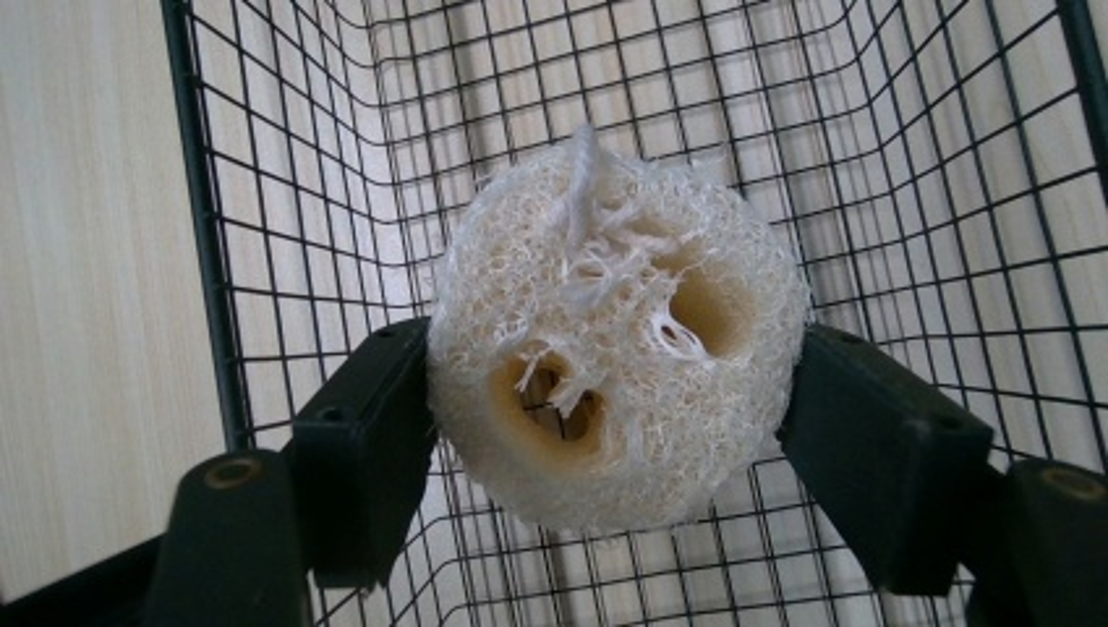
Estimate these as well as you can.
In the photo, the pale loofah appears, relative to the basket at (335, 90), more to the right.
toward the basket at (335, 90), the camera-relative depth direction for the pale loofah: farther
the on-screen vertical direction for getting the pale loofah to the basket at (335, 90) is up
